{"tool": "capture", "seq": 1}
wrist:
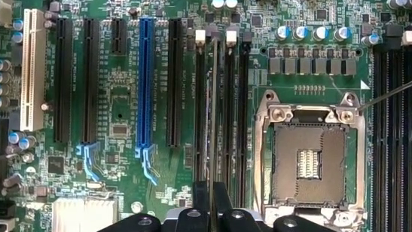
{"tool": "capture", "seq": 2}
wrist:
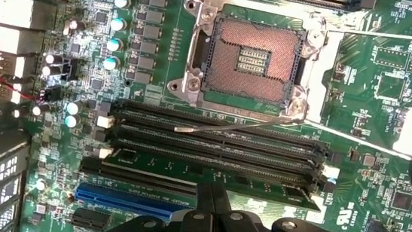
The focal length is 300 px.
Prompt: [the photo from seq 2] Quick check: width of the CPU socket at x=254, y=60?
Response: Something like 0.059 m.

